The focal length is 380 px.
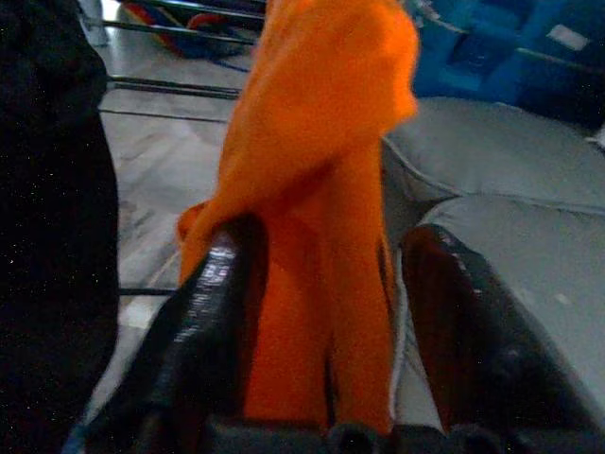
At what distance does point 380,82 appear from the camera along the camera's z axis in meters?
0.081

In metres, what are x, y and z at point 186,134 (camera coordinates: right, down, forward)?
(-0.333, -0.265, 1.108)

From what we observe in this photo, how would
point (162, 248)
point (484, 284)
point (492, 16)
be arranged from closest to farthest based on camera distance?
point (484, 284), point (492, 16), point (162, 248)

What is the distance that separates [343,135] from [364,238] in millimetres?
22

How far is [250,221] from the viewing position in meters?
0.088

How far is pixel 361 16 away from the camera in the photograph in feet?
0.266

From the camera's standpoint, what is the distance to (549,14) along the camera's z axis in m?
0.427

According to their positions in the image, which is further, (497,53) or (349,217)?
(497,53)

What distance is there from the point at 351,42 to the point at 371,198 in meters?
0.034

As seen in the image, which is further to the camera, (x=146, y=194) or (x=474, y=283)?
(x=146, y=194)

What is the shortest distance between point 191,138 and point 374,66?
43.02 inches

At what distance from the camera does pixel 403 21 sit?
0.083 m

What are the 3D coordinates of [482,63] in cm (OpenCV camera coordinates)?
(22.3, -20.0, 46.8)

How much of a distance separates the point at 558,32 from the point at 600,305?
13.41 inches

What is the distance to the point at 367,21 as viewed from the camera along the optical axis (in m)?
0.081

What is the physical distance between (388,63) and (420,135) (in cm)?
34.2

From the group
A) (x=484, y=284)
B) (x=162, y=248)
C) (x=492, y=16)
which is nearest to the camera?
(x=484, y=284)

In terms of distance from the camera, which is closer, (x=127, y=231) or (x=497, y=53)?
(x=497, y=53)

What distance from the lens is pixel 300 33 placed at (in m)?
0.087

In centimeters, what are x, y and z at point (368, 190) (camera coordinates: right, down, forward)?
(1.4, -0.8, 8.2)

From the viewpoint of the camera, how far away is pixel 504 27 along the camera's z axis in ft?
1.446

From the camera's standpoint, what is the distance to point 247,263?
7.6cm
